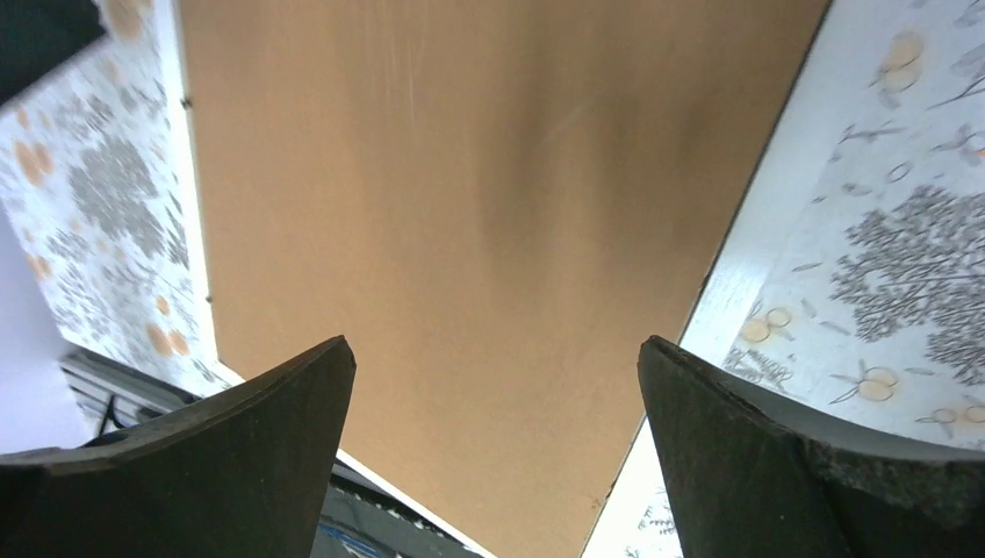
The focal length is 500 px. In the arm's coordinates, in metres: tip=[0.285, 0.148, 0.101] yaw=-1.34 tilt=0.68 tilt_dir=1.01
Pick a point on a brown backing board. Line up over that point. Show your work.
Brown backing board: pixel (476, 159)
Going straight down, the gripper lands at: (586, 265)
Offset right in the picture ≈ -0.051 m
Offset up in the picture ≈ 0.039 m
Picture right, in the arm's axes = (cos(yaw), sin(yaw)) = (cos(-1.34), sin(-1.34)) = (0.229, -0.973)
Picture up, in the arm's axes = (-sin(yaw), cos(yaw)) = (0.973, 0.229)
Move = offset right × picture right + offset up × picture up = -0.051 × (0.229, -0.973) + 0.039 × (0.973, 0.229) = (0.026, 0.059) m
Goal = tip + move = (0.285, 0.148) + (0.026, 0.059) = (0.311, 0.207) m
Length of the move = √(0.026² + 0.059²) = 0.064 m
Already lined up (within 0.02 m)? 0.064 ≥ 0.02, so no
